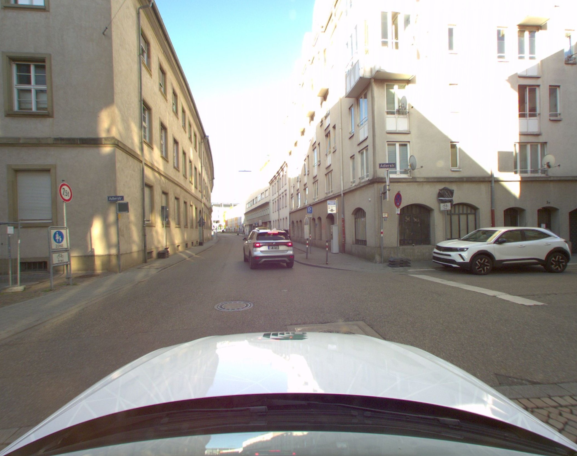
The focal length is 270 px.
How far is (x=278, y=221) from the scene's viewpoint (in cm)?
4235

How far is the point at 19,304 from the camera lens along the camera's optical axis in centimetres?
596

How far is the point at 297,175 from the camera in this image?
94.1 ft

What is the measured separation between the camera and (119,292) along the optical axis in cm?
714

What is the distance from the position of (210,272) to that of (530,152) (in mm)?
15380

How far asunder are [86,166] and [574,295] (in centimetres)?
1510

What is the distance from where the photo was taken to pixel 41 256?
33.1 ft

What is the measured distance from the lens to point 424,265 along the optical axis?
34.7 feet

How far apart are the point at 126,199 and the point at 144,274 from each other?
11.6 feet

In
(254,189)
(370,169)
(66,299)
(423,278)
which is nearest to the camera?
(66,299)

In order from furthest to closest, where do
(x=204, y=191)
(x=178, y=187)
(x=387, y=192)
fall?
(x=204, y=191)
(x=178, y=187)
(x=387, y=192)

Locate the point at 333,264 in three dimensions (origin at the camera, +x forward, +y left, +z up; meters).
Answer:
(11.00, -1.81, -1.48)

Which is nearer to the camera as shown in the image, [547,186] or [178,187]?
[547,186]

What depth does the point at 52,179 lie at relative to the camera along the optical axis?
1011 centimetres

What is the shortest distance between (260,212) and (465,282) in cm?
5110

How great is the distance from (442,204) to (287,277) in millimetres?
8106

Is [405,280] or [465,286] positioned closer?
[465,286]

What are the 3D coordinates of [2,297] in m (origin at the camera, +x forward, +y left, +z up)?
(6.56, 7.25, -1.74)

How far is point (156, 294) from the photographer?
21.0 feet

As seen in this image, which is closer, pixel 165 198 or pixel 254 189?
pixel 165 198

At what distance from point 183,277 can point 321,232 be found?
13.9m

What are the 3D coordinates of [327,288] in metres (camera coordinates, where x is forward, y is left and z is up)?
(6.53, -0.94, -1.46)

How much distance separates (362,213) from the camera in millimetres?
13670
